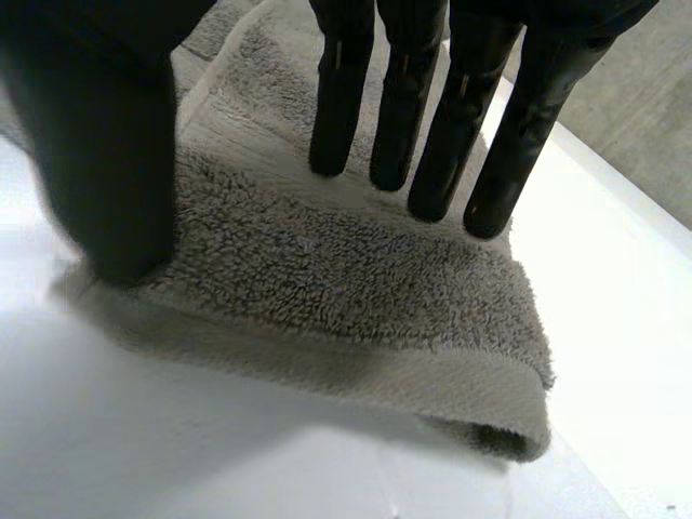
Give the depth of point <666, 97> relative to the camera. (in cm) approximately 53.7 centimetres
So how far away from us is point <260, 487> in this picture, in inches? approximately 3.7 inches
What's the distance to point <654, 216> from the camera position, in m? approximately 0.483 metres
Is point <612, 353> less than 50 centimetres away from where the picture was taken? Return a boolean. true
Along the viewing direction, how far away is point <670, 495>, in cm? approximately 15.5 centimetres
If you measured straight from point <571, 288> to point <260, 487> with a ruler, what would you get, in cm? approximately 20.4 centimetres
